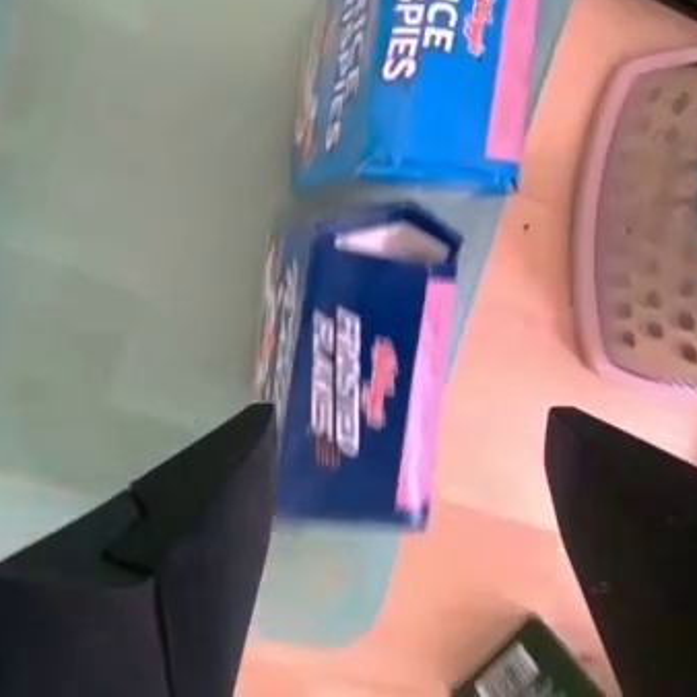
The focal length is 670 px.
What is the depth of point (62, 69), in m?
0.25
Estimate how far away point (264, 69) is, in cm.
26.5
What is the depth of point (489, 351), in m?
0.30
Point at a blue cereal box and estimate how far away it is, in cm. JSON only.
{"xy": [361, 264], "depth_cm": 15.4}
